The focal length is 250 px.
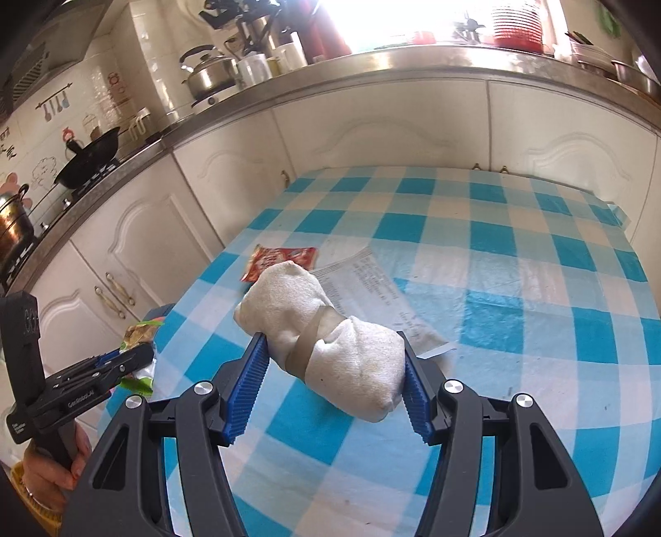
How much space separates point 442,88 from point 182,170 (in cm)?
74.5

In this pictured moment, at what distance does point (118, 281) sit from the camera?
527 mm

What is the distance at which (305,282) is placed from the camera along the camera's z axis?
123mm

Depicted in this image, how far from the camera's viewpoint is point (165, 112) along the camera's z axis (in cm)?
73.5

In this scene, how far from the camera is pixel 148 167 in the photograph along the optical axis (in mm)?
555

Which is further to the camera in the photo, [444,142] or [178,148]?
[178,148]

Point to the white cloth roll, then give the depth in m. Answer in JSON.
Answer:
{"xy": [331, 339], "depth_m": 0.102}

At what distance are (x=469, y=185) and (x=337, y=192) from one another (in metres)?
0.210

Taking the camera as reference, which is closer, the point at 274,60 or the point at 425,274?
the point at 425,274

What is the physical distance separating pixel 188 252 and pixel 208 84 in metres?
0.598

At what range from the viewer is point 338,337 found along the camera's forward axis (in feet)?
0.331

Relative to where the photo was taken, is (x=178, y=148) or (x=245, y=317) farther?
(x=178, y=148)

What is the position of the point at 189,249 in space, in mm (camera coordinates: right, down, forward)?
(-477, -79, 752)

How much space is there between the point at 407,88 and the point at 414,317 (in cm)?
36.1

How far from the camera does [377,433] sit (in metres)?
0.140

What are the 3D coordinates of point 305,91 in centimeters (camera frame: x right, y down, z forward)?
(-5.0, -33.2, 37.8)

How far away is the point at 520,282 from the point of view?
0.191m

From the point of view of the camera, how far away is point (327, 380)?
92 millimetres
